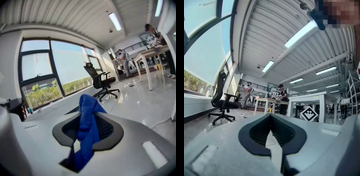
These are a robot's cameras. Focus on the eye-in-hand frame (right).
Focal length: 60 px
Question: How far are the surface at (257, 74) and the surface at (275, 82) from each other?
Answer: 1.73 m

Question: How far are the surface at (267, 50) and the surface at (321, 77) from each other?
Answer: 4.15 m

Question: How far are the surface at (275, 67) and the surface at (228, 78) from each other?
Answer: 2.80 m

Question: Estimate depth: the surface at (275, 82).
Answer: 5.16 m

Question: Camera distance of the surface at (228, 78)?
Answer: 2.44 m

Question: Find the distance between the surface at (257, 74) and the camera.
Answer: 4.47 m

Question: Would you say the surface at (275, 67) sits under 7 m away from the camera?
Answer: yes

Question: So how far away from us is the surface at (321, 77) in this picture?
Answer: 3.42 m

